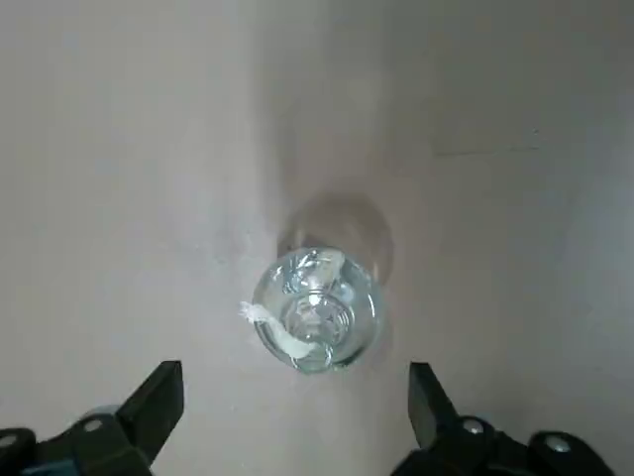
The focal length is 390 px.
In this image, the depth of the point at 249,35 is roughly 228mm.
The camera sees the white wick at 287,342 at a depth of 184mm.
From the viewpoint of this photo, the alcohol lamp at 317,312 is 206mm away.
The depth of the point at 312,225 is 257mm.
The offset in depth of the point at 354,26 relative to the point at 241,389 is -72mm.
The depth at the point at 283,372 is 289mm.
